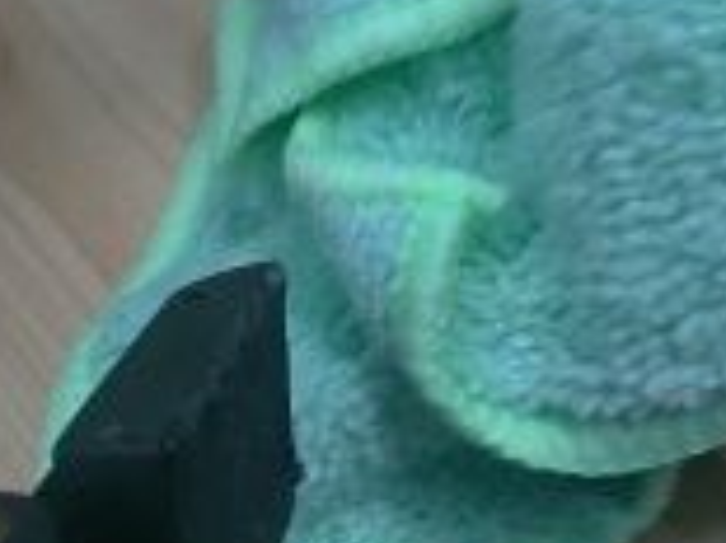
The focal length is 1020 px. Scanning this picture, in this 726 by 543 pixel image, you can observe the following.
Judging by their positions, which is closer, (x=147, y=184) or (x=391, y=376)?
(x=391, y=376)

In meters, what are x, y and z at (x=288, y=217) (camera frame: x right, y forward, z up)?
(-0.009, 0.124, 0.006)

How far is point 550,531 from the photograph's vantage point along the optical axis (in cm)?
11.6

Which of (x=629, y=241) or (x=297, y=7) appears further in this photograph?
(x=297, y=7)

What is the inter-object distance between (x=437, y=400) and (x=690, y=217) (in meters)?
0.029

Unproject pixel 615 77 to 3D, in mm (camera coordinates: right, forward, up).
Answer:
(22, 86, 17)

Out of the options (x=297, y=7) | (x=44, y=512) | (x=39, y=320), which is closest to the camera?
(x=44, y=512)

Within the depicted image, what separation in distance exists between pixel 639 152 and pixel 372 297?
0.028 meters

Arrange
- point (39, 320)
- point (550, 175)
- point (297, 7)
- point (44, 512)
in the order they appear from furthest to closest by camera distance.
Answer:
point (39, 320), point (297, 7), point (550, 175), point (44, 512)

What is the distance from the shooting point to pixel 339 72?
108mm

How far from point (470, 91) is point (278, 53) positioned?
0.028 m

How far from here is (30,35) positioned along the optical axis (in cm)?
19.5

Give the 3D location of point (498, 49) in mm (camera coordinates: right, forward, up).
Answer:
(14, 101, 22)

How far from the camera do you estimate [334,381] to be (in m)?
0.104

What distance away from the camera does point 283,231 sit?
0.125 metres

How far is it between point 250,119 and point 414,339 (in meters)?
0.041

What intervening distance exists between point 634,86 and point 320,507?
0.051 meters

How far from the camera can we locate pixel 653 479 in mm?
116

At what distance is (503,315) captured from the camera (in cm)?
9.6

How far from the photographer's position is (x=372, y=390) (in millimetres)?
102

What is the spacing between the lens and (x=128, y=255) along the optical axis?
0.520 ft

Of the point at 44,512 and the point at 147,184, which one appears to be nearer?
the point at 44,512
